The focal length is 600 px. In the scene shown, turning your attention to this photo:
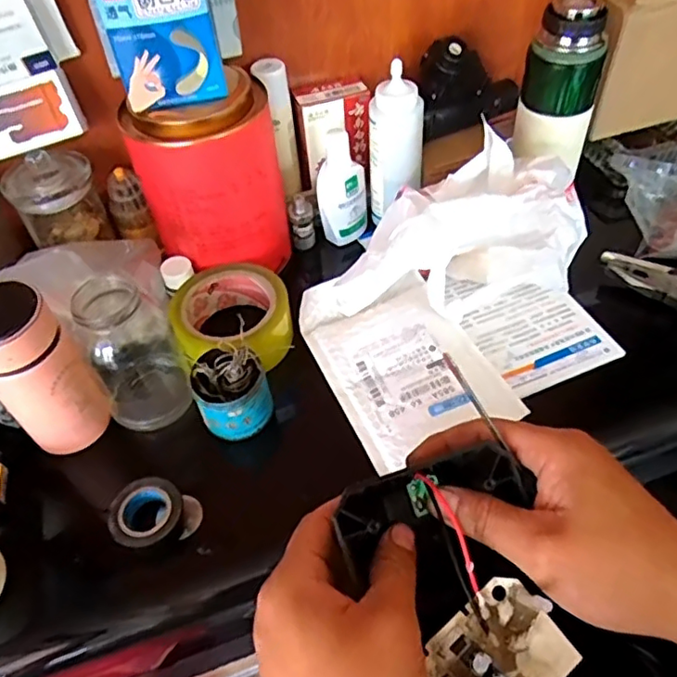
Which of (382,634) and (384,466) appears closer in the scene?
(382,634)

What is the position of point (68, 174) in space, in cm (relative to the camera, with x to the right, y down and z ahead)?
(-25.0, -15.2, 55.5)

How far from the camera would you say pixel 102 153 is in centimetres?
57.2

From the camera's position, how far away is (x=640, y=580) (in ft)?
0.82

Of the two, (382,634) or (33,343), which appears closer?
(382,634)

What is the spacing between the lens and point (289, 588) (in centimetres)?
26.0

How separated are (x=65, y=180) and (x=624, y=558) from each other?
53.7cm

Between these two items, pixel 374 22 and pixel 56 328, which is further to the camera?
pixel 374 22

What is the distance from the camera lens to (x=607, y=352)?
0.51 metres

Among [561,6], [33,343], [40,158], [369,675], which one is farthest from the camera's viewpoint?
[40,158]

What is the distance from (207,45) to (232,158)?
85 millimetres

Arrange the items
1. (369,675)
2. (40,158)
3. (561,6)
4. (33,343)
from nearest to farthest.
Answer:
(369,675) < (33,343) < (561,6) < (40,158)

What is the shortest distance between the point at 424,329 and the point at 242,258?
0.588 feet

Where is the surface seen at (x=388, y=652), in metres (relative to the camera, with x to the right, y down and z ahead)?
(0.020, 0.126, 0.240)

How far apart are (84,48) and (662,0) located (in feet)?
1.67

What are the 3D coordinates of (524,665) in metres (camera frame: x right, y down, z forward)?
(0.084, 0.148, 0.271)

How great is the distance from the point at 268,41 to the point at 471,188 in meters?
0.24

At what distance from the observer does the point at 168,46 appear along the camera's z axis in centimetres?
44.5

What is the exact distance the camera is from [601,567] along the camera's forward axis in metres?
0.25

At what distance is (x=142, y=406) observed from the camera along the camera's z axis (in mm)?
478

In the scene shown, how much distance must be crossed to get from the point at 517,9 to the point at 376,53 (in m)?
0.17

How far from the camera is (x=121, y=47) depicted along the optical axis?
440mm

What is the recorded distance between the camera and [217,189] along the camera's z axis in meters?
0.51
